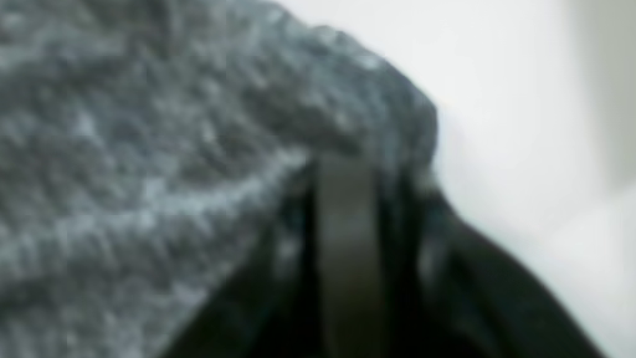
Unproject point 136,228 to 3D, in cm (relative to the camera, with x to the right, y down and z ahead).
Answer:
(-2.9, 0.8, 11.6)

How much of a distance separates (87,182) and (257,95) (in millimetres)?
32

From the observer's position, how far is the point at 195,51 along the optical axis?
0.408 feet

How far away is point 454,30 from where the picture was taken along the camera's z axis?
15.0cm

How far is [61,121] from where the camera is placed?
0.123 m

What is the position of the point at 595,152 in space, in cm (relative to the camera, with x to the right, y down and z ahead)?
(6.1, -0.6, 14.4)

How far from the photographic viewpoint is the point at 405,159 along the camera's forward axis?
11.4 centimetres

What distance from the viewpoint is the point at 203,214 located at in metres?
0.115

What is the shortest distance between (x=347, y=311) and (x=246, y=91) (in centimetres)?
4.6

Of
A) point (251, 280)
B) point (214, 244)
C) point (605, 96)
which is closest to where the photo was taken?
point (251, 280)

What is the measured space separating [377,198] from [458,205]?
41 millimetres

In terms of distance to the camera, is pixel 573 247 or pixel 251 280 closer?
pixel 251 280

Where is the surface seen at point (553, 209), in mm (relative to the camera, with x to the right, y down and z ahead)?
(50, 6, 139)

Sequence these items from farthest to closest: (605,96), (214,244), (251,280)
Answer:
(605,96) > (214,244) > (251,280)

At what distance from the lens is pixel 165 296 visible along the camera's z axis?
11.4 cm

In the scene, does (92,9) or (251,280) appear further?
(92,9)

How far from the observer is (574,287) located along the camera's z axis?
0.134 metres

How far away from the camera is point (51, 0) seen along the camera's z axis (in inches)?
5.07

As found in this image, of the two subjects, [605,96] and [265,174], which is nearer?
[265,174]

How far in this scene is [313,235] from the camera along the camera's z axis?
0.325 ft

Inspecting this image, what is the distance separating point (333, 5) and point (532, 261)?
0.067 metres

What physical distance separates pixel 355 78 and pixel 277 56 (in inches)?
0.54
